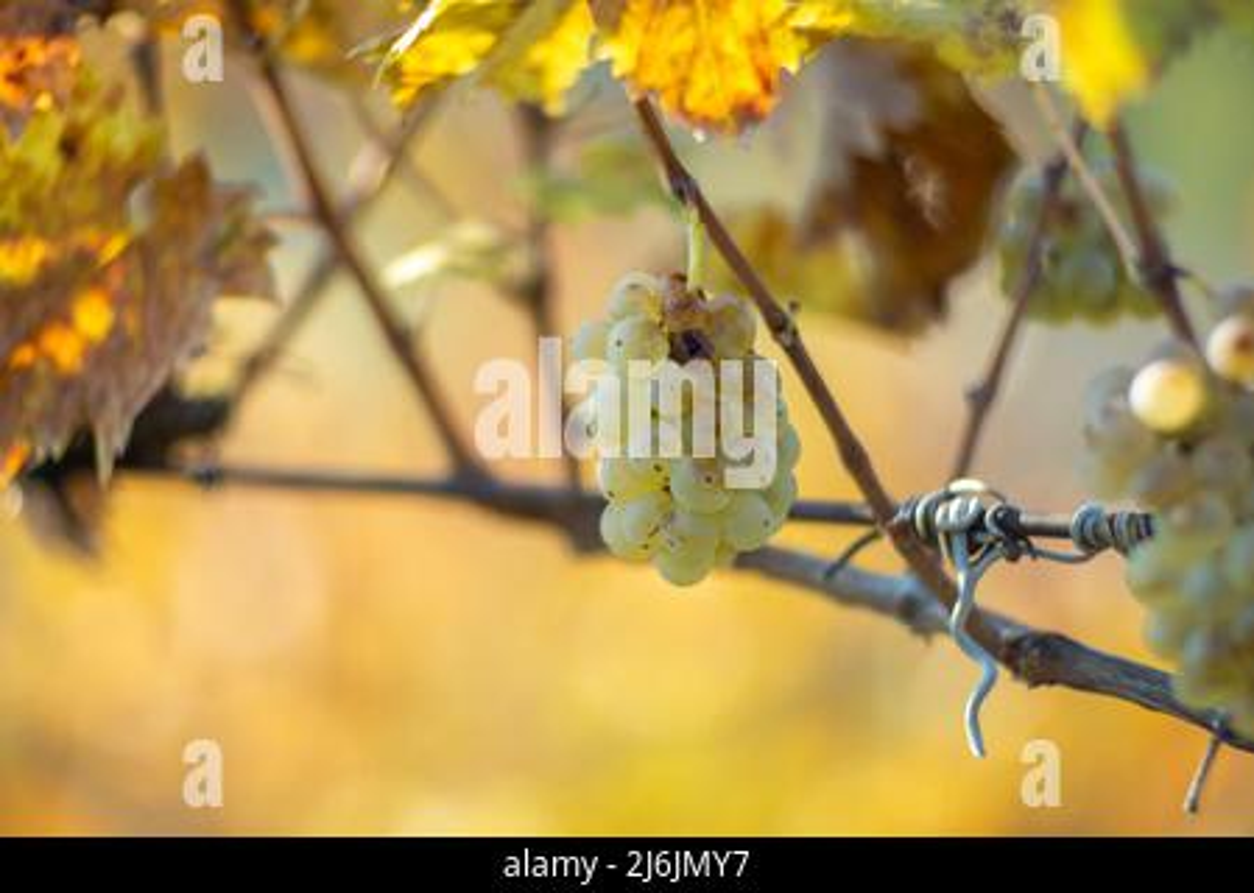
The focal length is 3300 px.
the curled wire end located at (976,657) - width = 0.004m
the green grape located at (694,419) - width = 0.043m
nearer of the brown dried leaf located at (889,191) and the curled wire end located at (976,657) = the curled wire end
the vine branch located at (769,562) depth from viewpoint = 0.930m
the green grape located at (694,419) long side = 0.068m
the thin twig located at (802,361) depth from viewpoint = 0.751m
